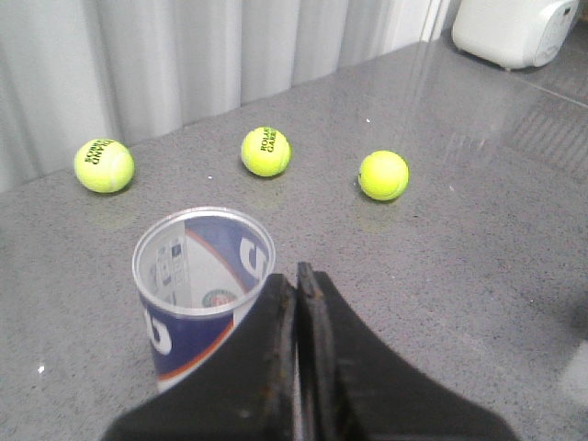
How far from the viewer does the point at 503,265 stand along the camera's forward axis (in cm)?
54.1

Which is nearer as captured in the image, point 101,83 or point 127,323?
point 127,323

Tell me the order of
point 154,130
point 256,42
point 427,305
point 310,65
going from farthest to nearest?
point 310,65 → point 256,42 → point 154,130 → point 427,305

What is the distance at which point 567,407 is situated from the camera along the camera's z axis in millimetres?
412

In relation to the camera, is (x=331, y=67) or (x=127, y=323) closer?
(x=127, y=323)

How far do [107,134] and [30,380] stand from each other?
13.51 inches

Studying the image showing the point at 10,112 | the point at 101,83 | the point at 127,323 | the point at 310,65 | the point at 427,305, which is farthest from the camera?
the point at 310,65

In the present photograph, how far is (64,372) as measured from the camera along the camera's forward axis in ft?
1.33

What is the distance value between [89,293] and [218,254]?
271mm

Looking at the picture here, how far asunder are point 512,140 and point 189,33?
0.55 m

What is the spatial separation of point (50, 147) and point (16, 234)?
0.445ft

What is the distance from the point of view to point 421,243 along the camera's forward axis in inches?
21.95

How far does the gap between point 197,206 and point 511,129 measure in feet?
1.83

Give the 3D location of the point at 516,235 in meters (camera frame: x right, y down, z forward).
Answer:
(0.285, 0.046, 0.582)

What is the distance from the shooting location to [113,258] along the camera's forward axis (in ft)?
1.66

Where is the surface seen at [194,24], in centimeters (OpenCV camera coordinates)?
(-15.1, -26.4, 68.0)

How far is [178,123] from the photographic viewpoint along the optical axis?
0.73 metres

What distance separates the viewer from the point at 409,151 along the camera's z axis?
28.00 inches

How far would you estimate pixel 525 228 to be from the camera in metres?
0.59

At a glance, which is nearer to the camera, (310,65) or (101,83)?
(101,83)

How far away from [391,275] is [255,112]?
15.41 inches

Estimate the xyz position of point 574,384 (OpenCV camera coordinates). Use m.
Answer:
(0.266, 0.175, 0.430)

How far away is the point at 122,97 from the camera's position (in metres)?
0.66
